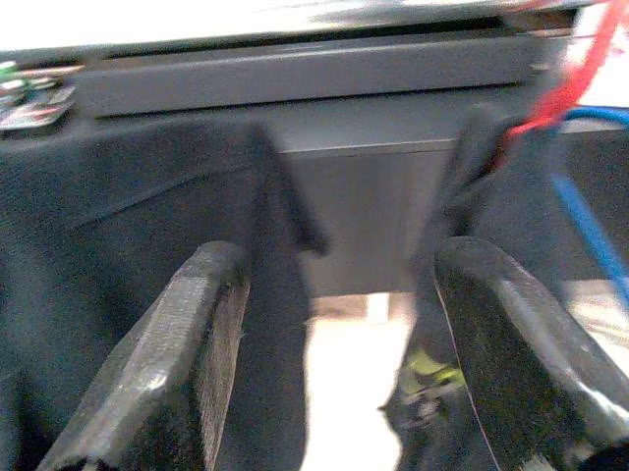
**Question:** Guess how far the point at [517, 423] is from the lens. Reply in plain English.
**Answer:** The camera sees the point at [517, 423] at a depth of 64 millimetres.

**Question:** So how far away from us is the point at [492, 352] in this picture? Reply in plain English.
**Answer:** The range from the camera to the point at [492, 352] is 71 millimetres.

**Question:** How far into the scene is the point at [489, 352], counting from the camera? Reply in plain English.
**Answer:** Along the camera's viewing axis, the point at [489, 352] is 72 millimetres out.

